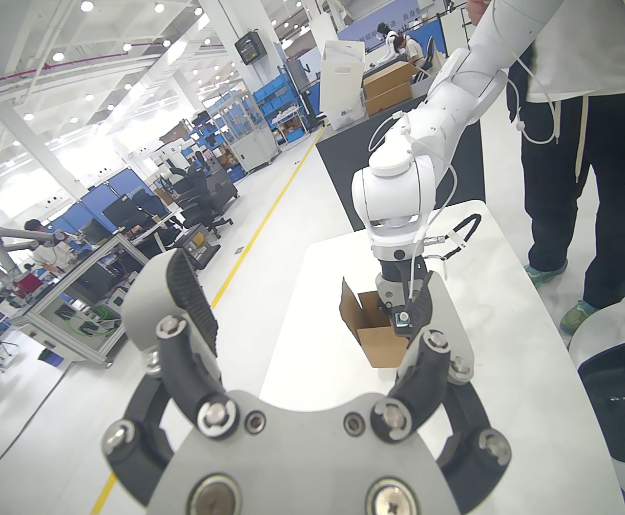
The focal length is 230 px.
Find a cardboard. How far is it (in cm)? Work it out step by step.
Location: (400, 93)
Endpoints: (365, 108), (411, 88)
Size in the image = √((411 - 365)² + (108 - 88)²) = 50 px
Physical size ≈ 21.2 cm
Distance = focal length × physical size / size in the image = 230 × 21.2 / 50 = 97.5 cm
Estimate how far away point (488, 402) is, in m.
0.348
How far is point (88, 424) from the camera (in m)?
1.795
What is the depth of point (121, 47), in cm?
567.0
